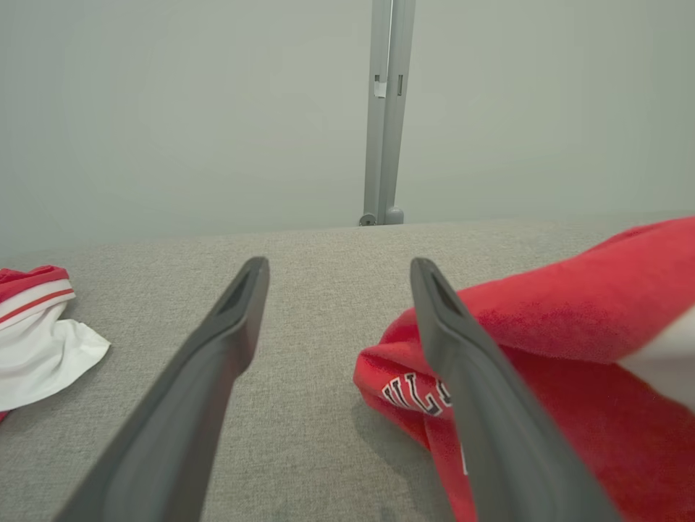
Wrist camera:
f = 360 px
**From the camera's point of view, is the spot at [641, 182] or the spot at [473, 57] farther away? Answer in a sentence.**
Seen from the camera, of the spot at [473, 57] and the spot at [641, 182] the further one is the spot at [641, 182].

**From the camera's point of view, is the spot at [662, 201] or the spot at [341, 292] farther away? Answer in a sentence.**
Seen from the camera, of the spot at [341, 292] and the spot at [662, 201] the further one is the spot at [662, 201].

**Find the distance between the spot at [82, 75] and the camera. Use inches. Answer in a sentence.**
Relative to the camera, the spot at [82, 75] sits at a depth of 20.1 in.

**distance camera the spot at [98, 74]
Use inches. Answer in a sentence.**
The camera sees the spot at [98, 74] at a depth of 20.3 in.

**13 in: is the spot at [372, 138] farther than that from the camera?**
yes

